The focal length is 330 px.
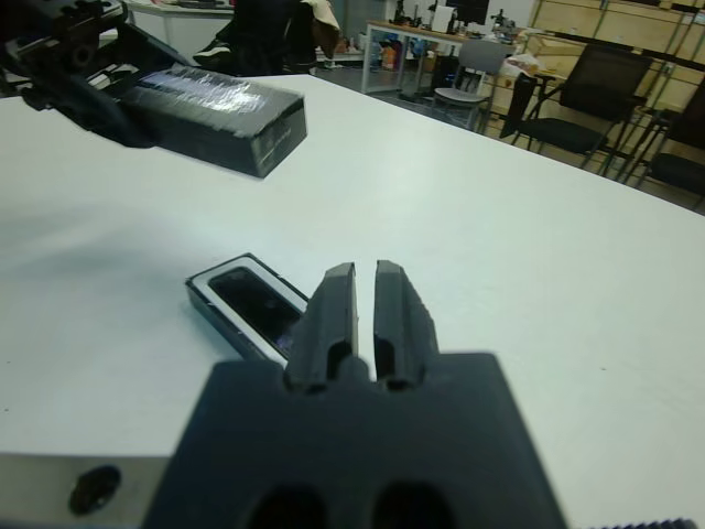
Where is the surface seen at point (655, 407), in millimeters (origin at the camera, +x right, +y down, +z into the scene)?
(182, 78, 200)

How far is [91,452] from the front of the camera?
14.8cm

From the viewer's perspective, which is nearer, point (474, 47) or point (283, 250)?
point (283, 250)

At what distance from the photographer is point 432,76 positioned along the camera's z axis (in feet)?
11.86

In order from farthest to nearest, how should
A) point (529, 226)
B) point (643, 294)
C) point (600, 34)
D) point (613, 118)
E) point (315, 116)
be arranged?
point (600, 34)
point (613, 118)
point (315, 116)
point (529, 226)
point (643, 294)

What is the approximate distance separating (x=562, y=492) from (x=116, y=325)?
26.6cm

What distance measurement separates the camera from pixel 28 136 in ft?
1.32

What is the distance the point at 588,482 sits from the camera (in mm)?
163

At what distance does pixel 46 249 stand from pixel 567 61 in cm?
317.0

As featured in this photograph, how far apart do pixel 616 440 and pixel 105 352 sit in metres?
0.29

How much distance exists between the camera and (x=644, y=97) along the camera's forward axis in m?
1.96

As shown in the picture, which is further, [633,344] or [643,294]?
[643,294]

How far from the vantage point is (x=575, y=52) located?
231.6 cm

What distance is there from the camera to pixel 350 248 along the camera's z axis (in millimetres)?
292

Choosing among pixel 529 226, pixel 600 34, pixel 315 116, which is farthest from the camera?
pixel 600 34

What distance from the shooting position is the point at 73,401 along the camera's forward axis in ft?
0.54

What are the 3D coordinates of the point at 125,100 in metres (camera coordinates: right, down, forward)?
(-0.146, -0.111, 0.198)

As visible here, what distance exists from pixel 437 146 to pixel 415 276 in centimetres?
34.7

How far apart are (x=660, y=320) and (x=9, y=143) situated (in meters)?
0.72

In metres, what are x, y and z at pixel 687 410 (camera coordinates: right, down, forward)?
(0.205, 0.081, 0.201)

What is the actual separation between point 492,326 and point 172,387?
20.8 cm

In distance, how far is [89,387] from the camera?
171 mm

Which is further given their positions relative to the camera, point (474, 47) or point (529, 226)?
point (474, 47)
